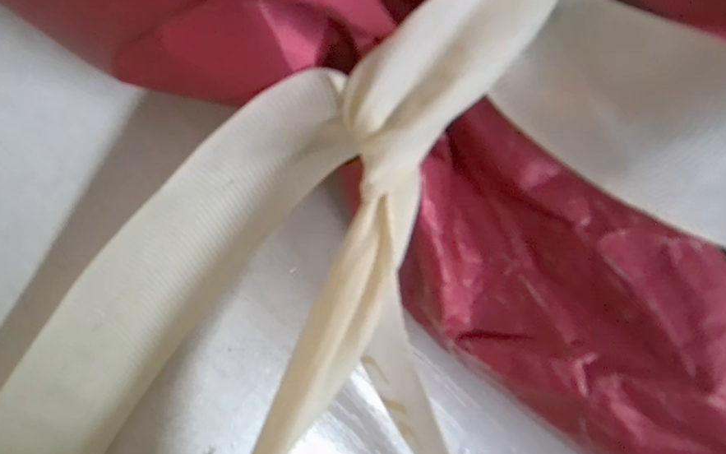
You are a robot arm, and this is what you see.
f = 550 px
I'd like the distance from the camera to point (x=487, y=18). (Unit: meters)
0.097 m.
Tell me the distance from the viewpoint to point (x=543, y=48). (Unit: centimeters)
10.7 cm.
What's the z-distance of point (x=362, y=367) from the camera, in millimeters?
130 mm.
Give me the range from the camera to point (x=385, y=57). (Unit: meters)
0.093 m.
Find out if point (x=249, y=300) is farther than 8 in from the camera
No.
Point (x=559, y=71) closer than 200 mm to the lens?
Yes.
